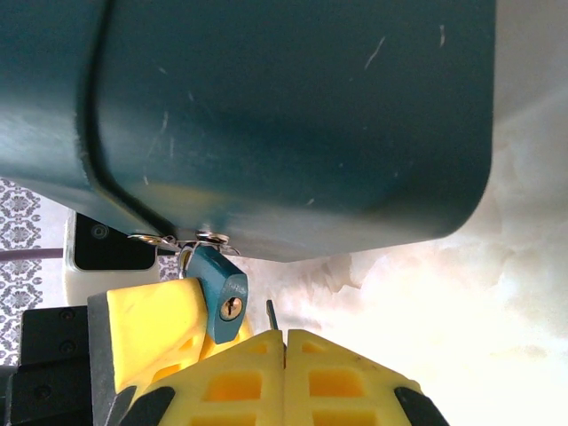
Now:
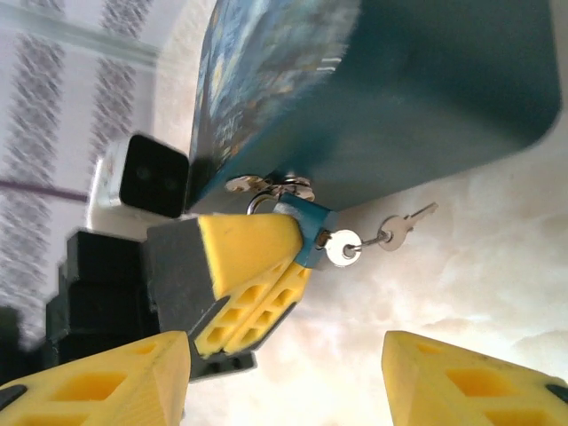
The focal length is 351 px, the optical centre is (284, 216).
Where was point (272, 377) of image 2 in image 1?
hidden
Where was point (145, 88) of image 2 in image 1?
hidden
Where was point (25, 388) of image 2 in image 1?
on the gripper
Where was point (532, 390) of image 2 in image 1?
on the gripper
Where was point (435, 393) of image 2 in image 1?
on the gripper
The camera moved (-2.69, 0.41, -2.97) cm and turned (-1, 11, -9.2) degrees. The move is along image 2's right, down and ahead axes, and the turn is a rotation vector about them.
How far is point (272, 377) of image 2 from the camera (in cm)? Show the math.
Match in image 1: hidden, so can't triangulate
Depth ~ 27.2 cm
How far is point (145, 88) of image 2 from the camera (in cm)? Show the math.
Match in image 1: hidden, so can't triangulate
Depth ~ 77.5 cm
